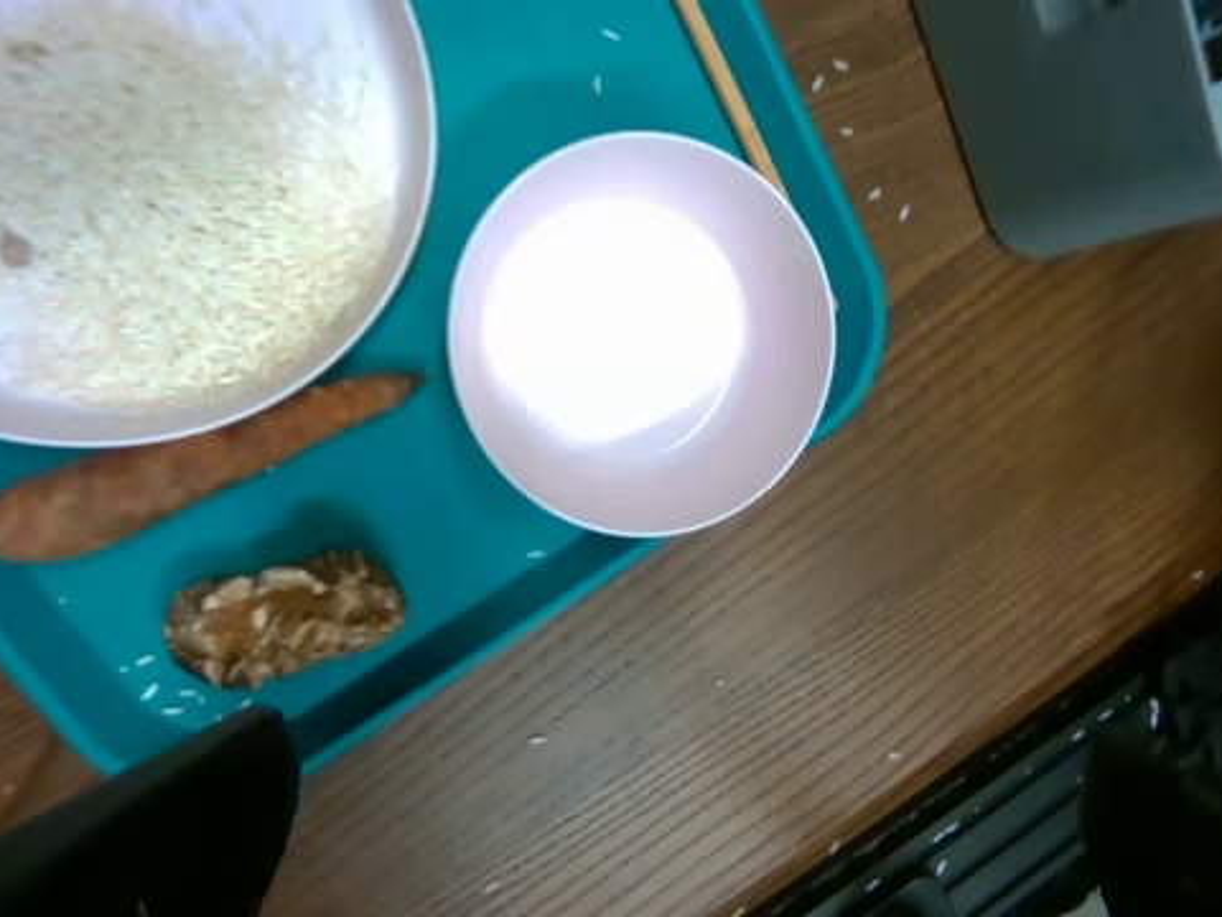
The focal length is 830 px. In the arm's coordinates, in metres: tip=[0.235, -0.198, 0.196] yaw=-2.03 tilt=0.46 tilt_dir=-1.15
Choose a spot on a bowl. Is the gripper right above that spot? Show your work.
Bowl: at (642, 329)
Spot straight below the gripper: (514, 496)
Gap right in the image ≈ 0.044 m
Gap up in the image ≈ 0.058 m
Image right, in the arm's axes = (cos(yaw), sin(yaw)) = (cos(-2.03), sin(-2.03)) = (-0.443, -0.896)
Image up, in the arm's axes = (-sin(yaw), cos(yaw)) = (0.896, -0.443)
Move = gap right × image right + gap up × image up = 0.044 × (-0.443, -0.896) + 0.058 × (0.896, -0.443) = (0.032, -0.065) m
New position = tip + move = (0.235, -0.198) + (0.032, -0.065) = (0.267, -0.263) m
Distance to move = √(0.032² + (-0.065)²) = 0.072 m
Lined up (within 0.02 m)? 0.072 ≥ 0.02, so no
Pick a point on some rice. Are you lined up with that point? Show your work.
Rice: at (133, 177)
Spot straight below the gripper: (514, 496)
Gap right in the image ≈ -0.108 m
Gap up in the image ≈ 0.098 m
Image right, in the arm's axes = (cos(yaw), sin(yaw)) = (cos(-2.03), sin(-2.03)) = (-0.443, -0.896)
Image up, in the arm's axes = (-sin(yaw), cos(yaw)) = (0.896, -0.443)
Move = gap right × image right + gap up × image up = -0.108 × (-0.443, -0.896) + 0.098 × (0.896, -0.443) = (0.136, 0.053) m
New position = tip + move = (0.235, -0.198) + (0.136, 0.053) = (0.371, -0.145) m
Distance to move = √(0.136² + 0.053²) = 0.146 m
Lined up (within 0.02 m)? 0.146 ≥ 0.02, so no
